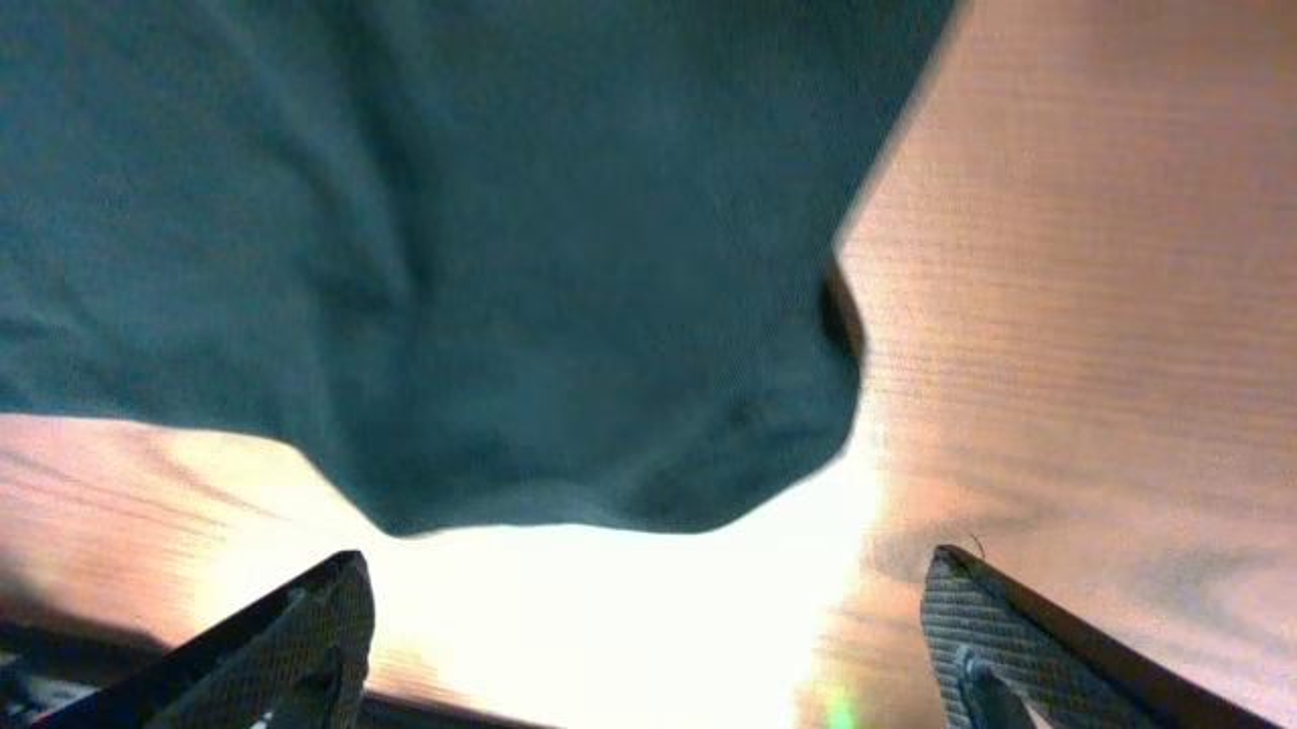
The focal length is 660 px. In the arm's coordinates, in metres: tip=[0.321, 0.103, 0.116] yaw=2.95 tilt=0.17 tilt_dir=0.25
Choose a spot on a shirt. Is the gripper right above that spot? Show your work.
Shirt: at (448, 241)
Spot straight below the gripper: (706, 278)
Gap right in the picture ≈ -0.086 m
Gap up in the picture ≈ 0.007 m
Picture right, in the arm's axes = (cos(yaw), sin(yaw)) = (cos(2.95), sin(2.95)) = (-0.982, 0.190)
Picture up, in the arm's axes = (-sin(yaw), cos(yaw)) = (-0.190, -0.982)
Move = gap right × picture right + gap up × picture up = -0.086 × (-0.982, 0.190) + 0.007 × (-0.190, -0.982) = (0.083, -0.023) m
Goal = tip + move = (0.321, 0.103) + (0.083, -0.023) = (0.404, 0.080) m
Length of the move = √(0.083² + (-0.023)²) = 0.086 m
Lined up (within 0.02 m)? 0.086 ≥ 0.02, so no
